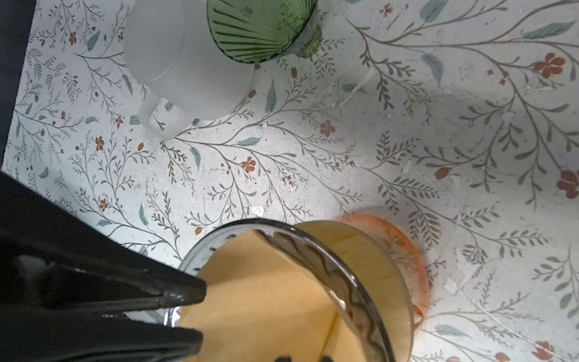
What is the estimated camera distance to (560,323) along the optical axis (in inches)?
7.87

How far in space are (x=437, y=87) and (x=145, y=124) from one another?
0.32m

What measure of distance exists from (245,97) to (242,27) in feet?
0.24

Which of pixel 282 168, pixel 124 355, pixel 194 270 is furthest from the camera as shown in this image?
pixel 282 168

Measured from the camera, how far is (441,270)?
0.24 m

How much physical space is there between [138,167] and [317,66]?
0.25 metres

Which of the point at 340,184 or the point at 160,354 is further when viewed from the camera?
the point at 340,184

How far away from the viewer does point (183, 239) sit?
36.4cm

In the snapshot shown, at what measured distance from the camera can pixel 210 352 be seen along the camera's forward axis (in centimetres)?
15.0

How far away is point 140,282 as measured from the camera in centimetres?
11.6

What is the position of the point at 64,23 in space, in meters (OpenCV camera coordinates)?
(-0.332, -0.219, 0.501)

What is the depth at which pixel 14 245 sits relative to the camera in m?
0.10

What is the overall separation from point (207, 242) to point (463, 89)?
0.21m

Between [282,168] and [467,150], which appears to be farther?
[282,168]

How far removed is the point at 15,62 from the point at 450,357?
748 millimetres

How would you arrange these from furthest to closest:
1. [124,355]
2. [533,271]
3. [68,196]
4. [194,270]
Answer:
1. [68,196]
2. [533,271]
3. [194,270]
4. [124,355]

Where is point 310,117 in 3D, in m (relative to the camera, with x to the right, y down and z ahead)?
(0.020, -0.054, 0.297)

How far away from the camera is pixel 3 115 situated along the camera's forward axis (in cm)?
58.9

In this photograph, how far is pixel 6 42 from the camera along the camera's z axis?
0.56 meters

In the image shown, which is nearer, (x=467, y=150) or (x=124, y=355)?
(x=124, y=355)

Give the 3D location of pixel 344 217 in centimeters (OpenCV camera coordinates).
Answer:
(4.7, 2.9, 27.3)

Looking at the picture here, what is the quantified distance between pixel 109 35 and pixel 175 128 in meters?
0.18

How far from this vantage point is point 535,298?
0.21m
